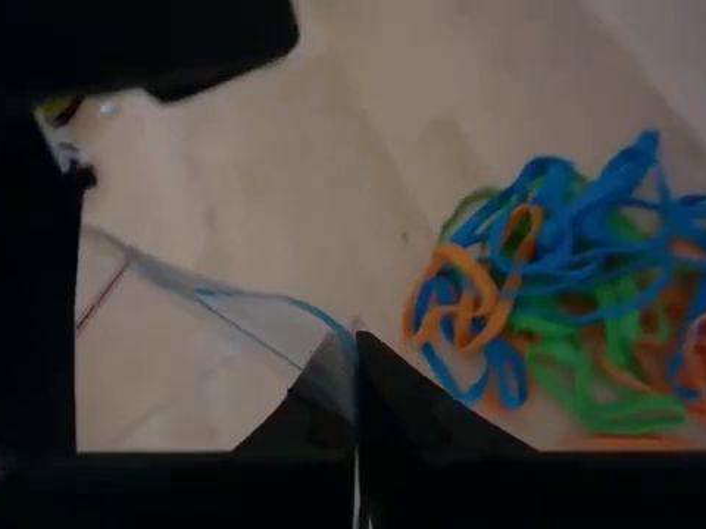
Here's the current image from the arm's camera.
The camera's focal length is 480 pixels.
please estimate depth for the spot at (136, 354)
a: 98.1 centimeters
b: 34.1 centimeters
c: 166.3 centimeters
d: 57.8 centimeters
b
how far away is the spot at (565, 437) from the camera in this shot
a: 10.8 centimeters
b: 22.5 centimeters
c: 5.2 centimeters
b
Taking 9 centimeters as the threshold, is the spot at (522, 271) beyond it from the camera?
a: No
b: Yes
b
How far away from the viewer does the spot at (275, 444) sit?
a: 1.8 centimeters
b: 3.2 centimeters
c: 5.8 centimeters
c
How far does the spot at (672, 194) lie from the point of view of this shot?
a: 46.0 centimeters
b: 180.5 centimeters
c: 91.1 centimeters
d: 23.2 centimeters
d
